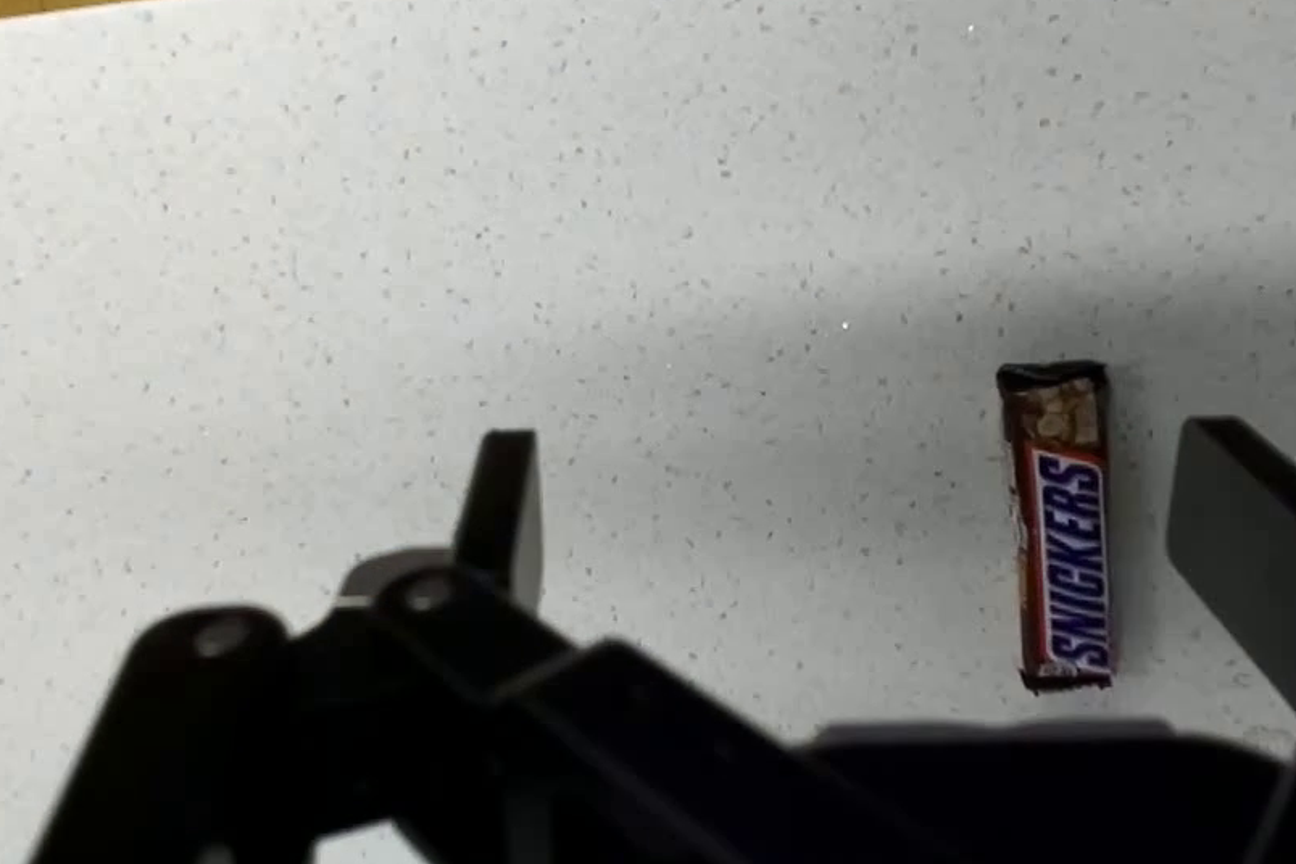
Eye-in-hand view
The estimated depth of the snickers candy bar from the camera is 37 cm.
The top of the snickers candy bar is 2 cm above the countertop.
